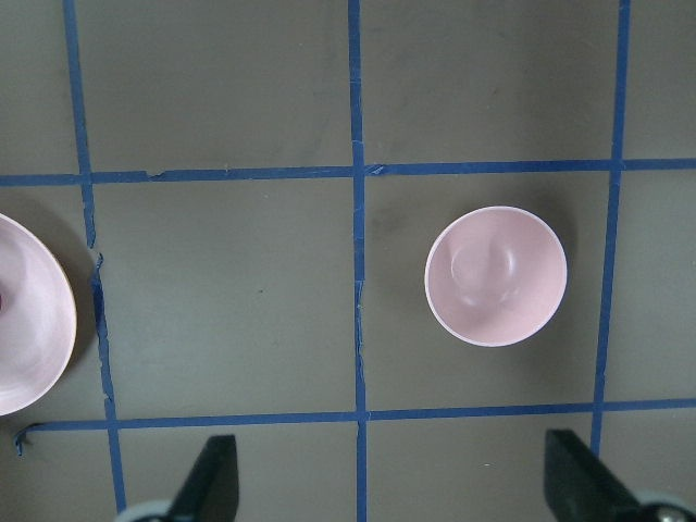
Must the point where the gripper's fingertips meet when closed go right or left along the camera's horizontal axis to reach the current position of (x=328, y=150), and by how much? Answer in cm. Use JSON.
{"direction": "left", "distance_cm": 3.0}

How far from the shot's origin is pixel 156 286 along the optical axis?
464 mm

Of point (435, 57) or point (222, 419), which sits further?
point (222, 419)

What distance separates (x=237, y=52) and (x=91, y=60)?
124 millimetres

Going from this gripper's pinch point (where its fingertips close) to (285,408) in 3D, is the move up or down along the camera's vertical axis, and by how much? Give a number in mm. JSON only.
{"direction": "down", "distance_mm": 84}

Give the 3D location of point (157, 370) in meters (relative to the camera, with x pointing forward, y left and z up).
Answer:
(0.479, 0.182, -0.102)

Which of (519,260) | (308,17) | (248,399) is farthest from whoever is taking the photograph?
(248,399)

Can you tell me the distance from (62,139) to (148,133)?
7.5 cm

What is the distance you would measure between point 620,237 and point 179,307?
1.361 feet

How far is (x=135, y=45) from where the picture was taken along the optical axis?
0.427 m

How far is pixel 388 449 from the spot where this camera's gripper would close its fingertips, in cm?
36.5

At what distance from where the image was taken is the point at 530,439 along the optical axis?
1.654 ft

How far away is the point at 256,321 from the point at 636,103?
1.300 ft

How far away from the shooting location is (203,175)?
0.448m

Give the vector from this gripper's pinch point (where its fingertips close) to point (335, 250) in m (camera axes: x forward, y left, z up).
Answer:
(0.304, 0.025, 0.069)

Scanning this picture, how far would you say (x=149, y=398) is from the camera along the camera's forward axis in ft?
1.587

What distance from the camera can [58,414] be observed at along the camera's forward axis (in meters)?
0.483

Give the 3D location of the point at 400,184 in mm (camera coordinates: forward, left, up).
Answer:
(456, -46, 71)

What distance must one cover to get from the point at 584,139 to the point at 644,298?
6.44 inches

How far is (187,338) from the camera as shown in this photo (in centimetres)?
47.4

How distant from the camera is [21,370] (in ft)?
1.531

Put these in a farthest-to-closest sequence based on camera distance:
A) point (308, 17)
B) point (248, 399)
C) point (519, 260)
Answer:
point (248, 399)
point (519, 260)
point (308, 17)

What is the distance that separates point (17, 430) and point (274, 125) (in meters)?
0.382

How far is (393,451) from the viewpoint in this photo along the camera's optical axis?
1.647 ft

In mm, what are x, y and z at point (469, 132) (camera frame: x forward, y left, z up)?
(449, -107, 116)

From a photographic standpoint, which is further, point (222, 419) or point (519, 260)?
point (222, 419)

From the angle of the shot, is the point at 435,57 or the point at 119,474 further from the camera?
the point at 119,474
